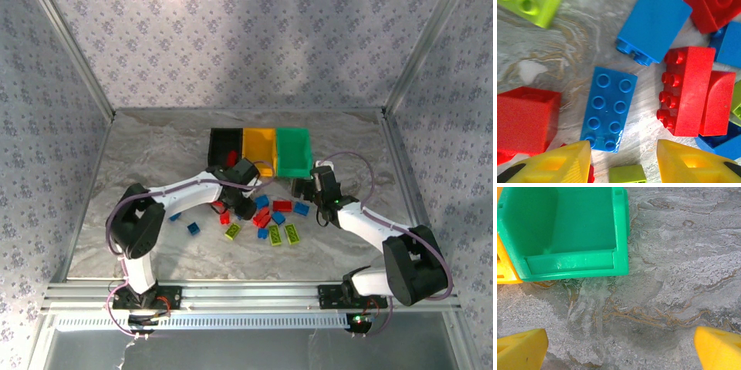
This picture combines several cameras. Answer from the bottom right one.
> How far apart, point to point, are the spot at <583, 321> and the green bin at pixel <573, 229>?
13.5 cm.
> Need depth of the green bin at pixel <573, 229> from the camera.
21.9 cm.
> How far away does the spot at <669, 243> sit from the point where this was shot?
19.5 cm.
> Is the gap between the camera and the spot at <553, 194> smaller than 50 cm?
Yes.
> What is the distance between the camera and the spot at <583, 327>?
17.0 cm.
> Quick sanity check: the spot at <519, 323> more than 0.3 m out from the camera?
No.
